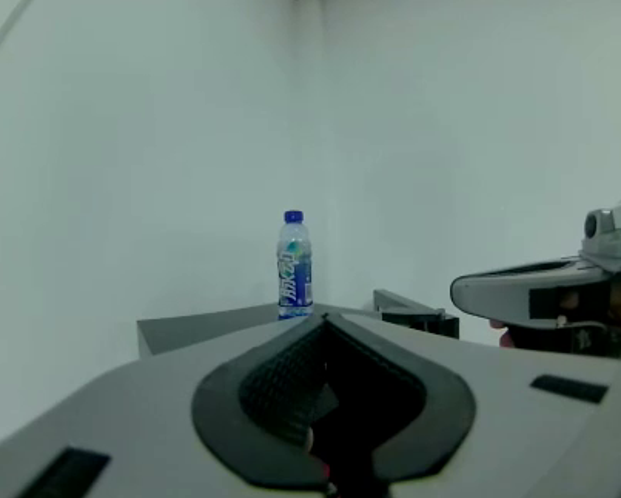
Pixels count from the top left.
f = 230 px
Q: Say whether point (476, 5) sits closer to the lens than point (287, 245) does.
A: no
Q: Say whether point (171, 43) sits closer to the lens than point (473, 222) does.
A: yes
Q: Say whether point (439, 245) sits closer to the lens than point (409, 358) does.
A: no
Q: What is the depth value of point (157, 182)? No need to be exact. Don't use digits.
A: forty-two centimetres
Q: Point (476, 5) from point (473, 222), distance? No need to be exact. Don't use digits.
A: ninety-nine centimetres
Q: Compute the norm of the vector from point (439, 245) to point (287, 245). No need to be exact. Don't use digits.
A: fifty-two centimetres
